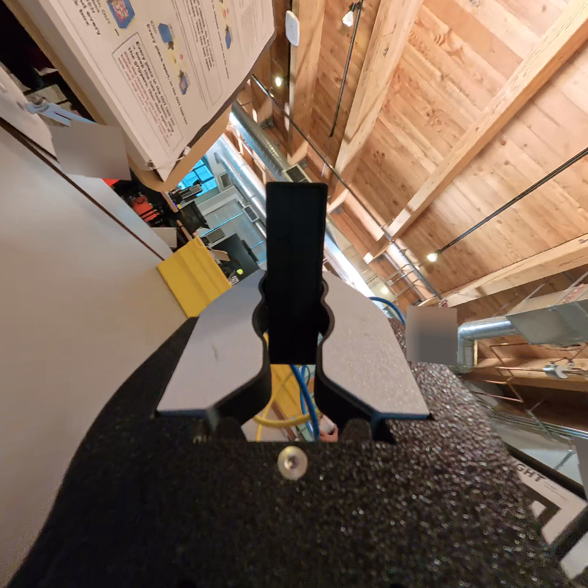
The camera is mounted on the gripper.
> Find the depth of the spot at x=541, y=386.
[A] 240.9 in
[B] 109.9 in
[B] 109.9 in
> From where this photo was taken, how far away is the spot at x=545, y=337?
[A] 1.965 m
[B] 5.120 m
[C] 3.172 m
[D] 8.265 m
[A] 1.965 m
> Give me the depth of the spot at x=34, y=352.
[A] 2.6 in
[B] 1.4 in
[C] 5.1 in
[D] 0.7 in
[C] 5.1 in
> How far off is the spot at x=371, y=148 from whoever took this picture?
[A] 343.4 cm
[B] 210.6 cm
[A] 343.4 cm
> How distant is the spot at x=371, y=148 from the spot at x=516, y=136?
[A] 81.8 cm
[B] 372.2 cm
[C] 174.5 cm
[C] 174.5 cm
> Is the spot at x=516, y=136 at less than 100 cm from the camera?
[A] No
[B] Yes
[A] No
